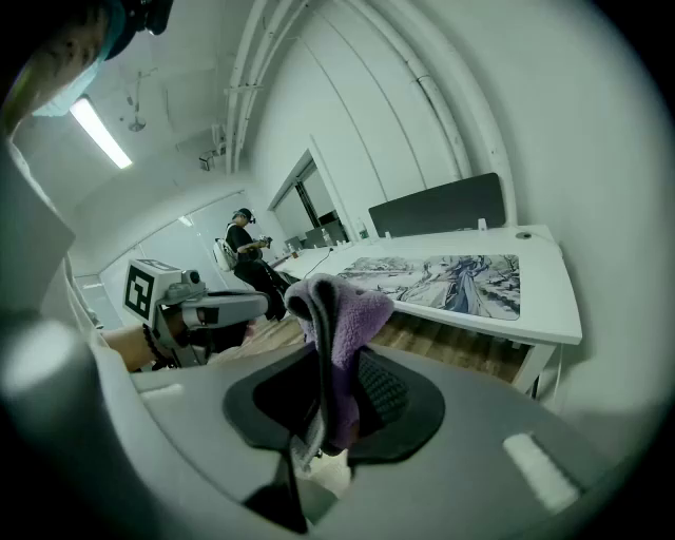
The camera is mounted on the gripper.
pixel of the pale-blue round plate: Not in frame
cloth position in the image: (335, 339)
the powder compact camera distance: Not found
